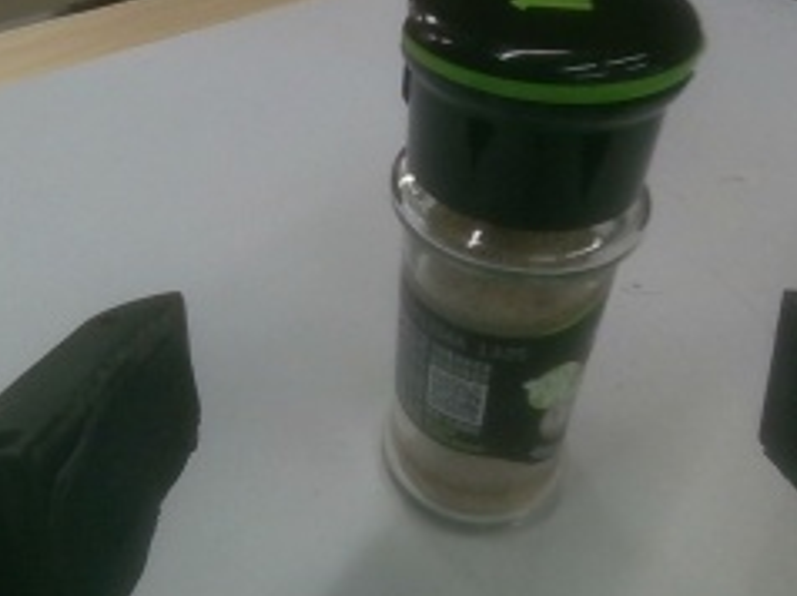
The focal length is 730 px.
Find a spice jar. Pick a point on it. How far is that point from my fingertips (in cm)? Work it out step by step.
Where the fingertips would meet: pixel (470, 333), depth ≈ 11.4 cm
Spice jar: pixel (554, 41), depth ≈ 9.7 cm
Ahead = object depth - fingertip depth = 9.7 - 11.4 = -1.7 cm
Right of the fingertips ≈ 1.0 cm
Down from the fingertips ≈ -4.0 cm
Distance = sqrt(ahead^2 + right^2 + down^2) = sqrt((-1.7)^2 + 1.0^2 + (-4.0)^2) = 4.5 cm
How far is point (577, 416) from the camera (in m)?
0.185
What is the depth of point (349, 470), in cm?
16.9
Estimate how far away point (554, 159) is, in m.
0.102
